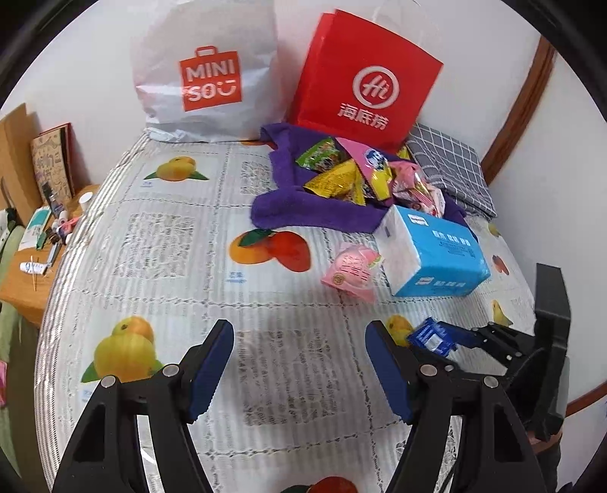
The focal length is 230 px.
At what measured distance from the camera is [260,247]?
0.753ft

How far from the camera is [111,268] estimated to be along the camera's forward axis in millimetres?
168

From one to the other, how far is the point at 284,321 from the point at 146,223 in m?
0.175

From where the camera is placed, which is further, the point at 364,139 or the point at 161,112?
the point at 364,139

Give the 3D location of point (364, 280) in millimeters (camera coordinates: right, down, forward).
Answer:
(62, 16, 216)

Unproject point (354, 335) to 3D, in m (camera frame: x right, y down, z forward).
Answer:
(0.050, 0.065, 0.200)

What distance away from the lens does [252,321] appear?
0.601 ft

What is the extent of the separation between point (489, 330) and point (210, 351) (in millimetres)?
264

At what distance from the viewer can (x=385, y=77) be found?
0.923ft

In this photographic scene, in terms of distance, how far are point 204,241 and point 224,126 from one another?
0.219 metres

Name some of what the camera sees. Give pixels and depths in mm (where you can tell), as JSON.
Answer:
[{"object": "red paper bag", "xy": [364, 83], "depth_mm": 296}, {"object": "purple towel", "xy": [303, 212], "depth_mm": 248}, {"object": "grey checked cloth", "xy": [451, 167], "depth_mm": 462}, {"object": "white Miniso bag", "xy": [205, 76], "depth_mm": 232}, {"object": "wooden side table", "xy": [22, 288]}]

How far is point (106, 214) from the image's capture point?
196mm

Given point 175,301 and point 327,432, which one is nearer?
point 327,432

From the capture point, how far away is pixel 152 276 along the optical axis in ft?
0.583

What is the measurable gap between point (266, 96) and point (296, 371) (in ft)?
1.194

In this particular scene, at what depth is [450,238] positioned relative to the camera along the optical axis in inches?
9.29

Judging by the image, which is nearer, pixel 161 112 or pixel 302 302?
pixel 302 302

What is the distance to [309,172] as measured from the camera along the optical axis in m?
0.331
